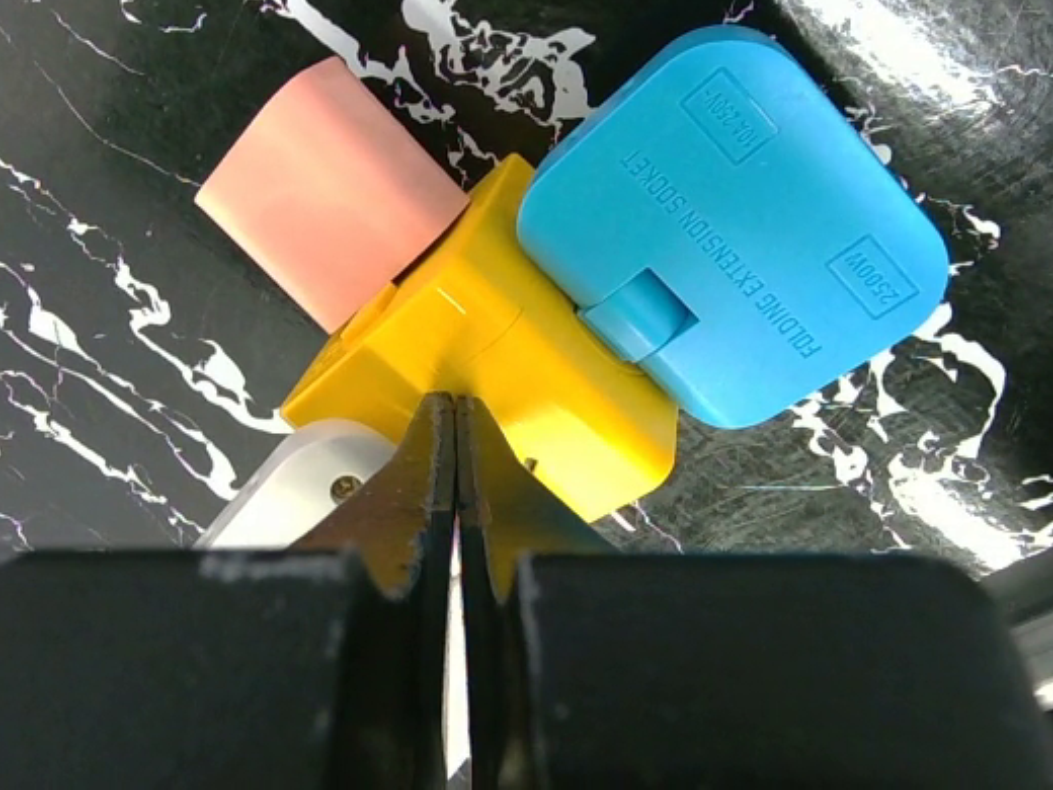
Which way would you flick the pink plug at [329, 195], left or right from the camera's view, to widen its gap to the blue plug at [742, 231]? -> Left
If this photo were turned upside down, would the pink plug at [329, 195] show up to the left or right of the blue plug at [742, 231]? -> Right
